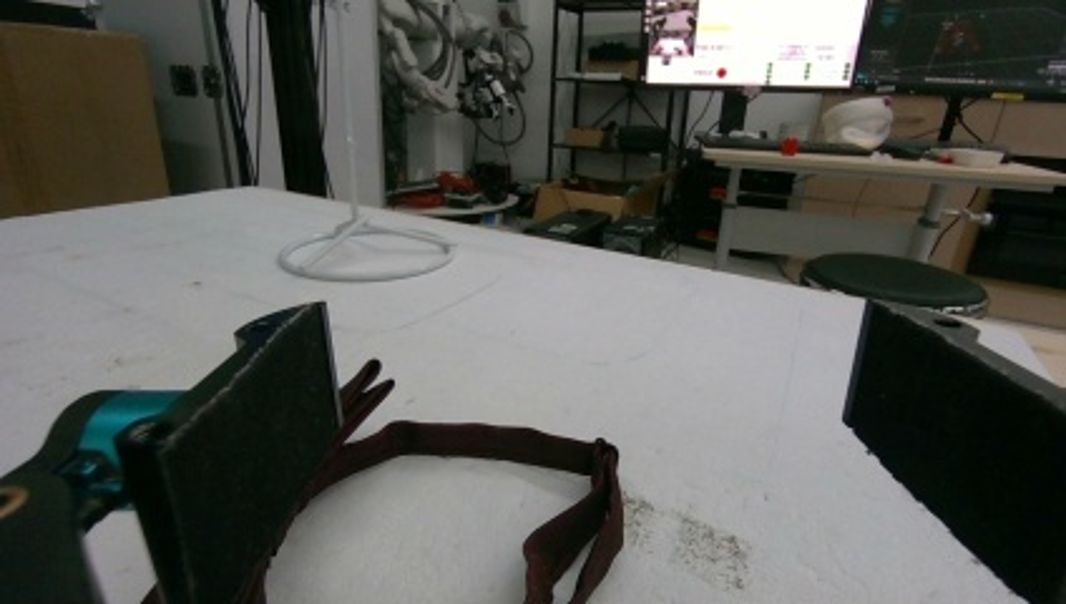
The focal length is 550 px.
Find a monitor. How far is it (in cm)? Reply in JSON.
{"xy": [727, 44], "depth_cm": 160.6}
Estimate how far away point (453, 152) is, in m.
3.274
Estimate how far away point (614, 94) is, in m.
3.272
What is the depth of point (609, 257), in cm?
46.4
